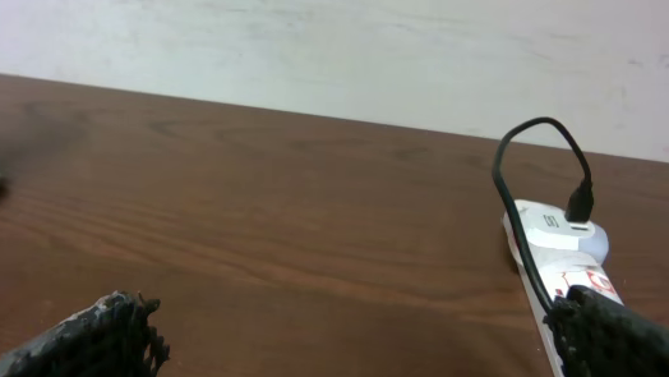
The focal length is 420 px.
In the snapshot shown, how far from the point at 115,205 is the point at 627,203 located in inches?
21.12

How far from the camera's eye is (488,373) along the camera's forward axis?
26.7 centimetres

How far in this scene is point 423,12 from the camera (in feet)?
1.722

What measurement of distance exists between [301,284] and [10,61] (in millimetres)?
651

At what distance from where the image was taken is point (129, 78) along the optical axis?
640 millimetres

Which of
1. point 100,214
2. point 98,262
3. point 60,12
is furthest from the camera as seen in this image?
point 60,12

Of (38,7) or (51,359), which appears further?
(38,7)

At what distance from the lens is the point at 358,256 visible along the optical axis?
359 mm

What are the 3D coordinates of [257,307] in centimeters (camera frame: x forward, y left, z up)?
(30.7, 5.7, -8.7)

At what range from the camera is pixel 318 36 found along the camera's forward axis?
561 millimetres

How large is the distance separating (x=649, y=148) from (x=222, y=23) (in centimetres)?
62.1

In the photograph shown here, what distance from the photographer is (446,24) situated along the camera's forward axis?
0.529 metres

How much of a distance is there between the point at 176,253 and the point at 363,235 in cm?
16.3

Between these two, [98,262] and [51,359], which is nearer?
[51,359]

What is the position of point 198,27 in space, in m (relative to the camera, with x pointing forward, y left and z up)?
(0.581, 0.191, 0.227)

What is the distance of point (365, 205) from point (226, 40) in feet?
1.093

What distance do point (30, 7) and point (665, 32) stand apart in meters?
0.863

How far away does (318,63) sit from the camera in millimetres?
581

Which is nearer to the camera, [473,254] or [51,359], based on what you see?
[51,359]

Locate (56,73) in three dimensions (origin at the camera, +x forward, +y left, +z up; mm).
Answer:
(656, 440, 182)

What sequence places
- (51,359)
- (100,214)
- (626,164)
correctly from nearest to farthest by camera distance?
1. (51,359)
2. (100,214)
3. (626,164)

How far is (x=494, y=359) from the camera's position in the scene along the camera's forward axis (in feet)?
0.905

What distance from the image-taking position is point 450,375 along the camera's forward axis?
0.266 metres
